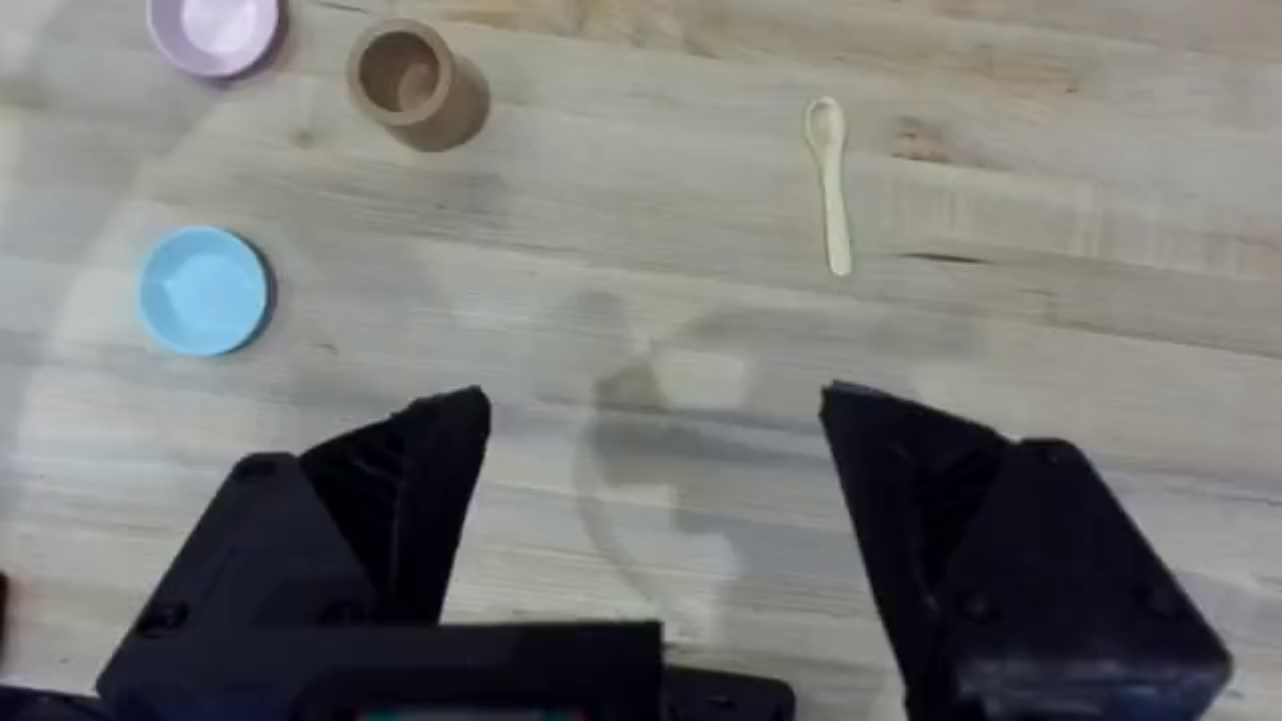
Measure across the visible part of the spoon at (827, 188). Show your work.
Physical size ≈ 11.0 cm
Edges: (823, 96), (831, 273)
Size in pixels = √((831 − 823)² + (273 − 96)²) = 177 px
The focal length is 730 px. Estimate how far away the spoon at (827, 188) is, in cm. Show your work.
Depth = focal length × physical size ÷ size in pixels = 730 × 11.0 ÷ 177 = 45.4 cm
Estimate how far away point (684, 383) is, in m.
0.461
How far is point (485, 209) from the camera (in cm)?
45.7
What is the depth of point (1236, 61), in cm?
46.2
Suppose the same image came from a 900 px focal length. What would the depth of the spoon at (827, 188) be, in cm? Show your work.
Depth = focal length × physical size ÷ size in pixels = 900 × 11.0 ÷ 177 = 55.9 cm
